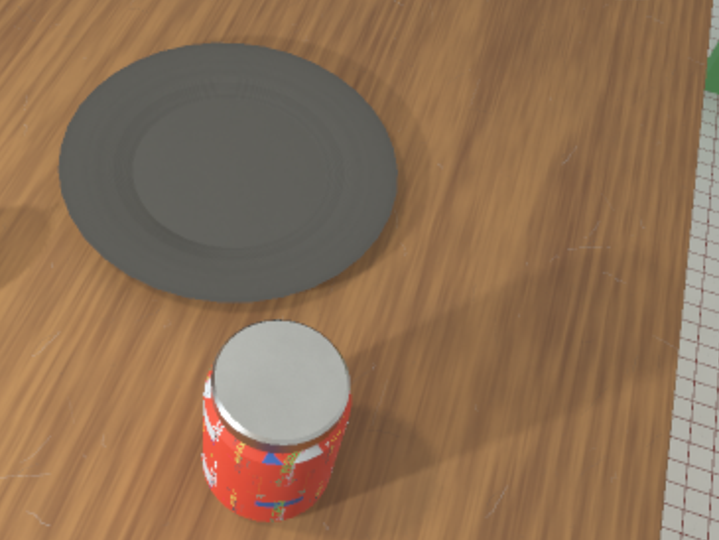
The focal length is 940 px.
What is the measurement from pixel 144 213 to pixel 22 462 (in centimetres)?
20.1

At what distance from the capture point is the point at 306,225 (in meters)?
0.697

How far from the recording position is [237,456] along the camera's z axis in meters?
0.501

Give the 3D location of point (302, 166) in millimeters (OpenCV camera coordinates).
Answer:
(-45, -80, 730)

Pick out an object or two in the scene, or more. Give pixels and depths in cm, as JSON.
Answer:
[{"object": "plate", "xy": [227, 172], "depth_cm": 71.6}, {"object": "jar", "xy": [274, 418], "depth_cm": 48.9}]

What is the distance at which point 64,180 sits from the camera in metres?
0.675

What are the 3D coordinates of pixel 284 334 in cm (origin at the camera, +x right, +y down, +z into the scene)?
(-4.2, 3.5, 51.8)

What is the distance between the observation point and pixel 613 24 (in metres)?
0.884

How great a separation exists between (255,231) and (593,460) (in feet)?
0.916

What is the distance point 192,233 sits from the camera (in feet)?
2.230

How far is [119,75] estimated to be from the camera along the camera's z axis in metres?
0.742

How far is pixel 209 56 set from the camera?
77.0 cm

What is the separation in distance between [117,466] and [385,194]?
0.280 meters

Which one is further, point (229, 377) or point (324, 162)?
point (324, 162)

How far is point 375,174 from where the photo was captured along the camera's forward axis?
28.52 inches

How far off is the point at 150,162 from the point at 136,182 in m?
0.022
